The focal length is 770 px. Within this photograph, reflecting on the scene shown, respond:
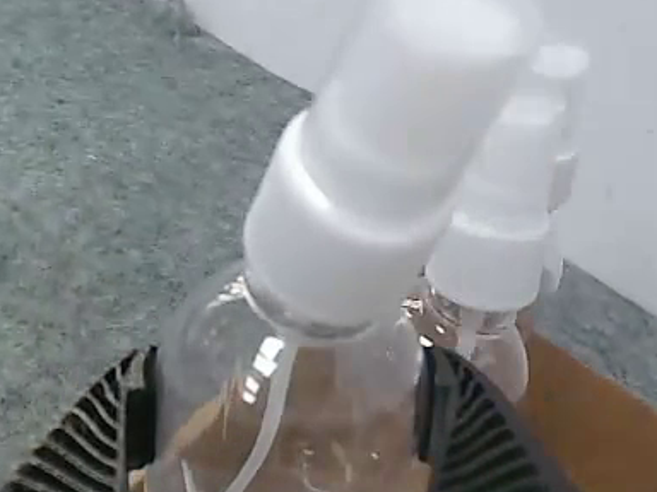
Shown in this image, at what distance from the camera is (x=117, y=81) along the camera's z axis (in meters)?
0.39

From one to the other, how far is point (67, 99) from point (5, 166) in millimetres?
61

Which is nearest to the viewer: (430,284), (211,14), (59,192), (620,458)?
(430,284)

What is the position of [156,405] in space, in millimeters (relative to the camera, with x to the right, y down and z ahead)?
(-26, 24, 116)

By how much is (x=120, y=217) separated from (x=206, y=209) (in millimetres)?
38

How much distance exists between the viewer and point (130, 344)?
0.27 metres

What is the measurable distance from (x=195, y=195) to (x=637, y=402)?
0.19m

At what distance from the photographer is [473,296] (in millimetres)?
161

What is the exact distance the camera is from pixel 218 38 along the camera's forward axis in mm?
453

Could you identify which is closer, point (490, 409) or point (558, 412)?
point (490, 409)

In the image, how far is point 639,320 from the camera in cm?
36.5

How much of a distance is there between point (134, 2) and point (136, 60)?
2.74 inches

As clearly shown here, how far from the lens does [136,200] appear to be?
0.32 meters

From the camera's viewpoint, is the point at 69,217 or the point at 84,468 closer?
the point at 84,468

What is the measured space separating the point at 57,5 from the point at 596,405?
0.35 meters

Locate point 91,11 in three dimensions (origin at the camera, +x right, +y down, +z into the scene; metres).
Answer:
(-0.135, -0.134, 0.433)

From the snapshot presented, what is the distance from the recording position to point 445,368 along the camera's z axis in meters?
0.12

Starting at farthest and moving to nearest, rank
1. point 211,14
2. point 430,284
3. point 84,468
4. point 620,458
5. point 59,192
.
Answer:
1. point 211,14
2. point 59,192
3. point 620,458
4. point 430,284
5. point 84,468

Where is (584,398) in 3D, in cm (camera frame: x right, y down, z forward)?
(8.2, 4.9, 25.2)

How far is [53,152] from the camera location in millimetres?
331

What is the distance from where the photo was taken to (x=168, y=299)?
28.8cm

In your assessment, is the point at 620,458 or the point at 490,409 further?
the point at 620,458

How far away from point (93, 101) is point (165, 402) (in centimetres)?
28.4
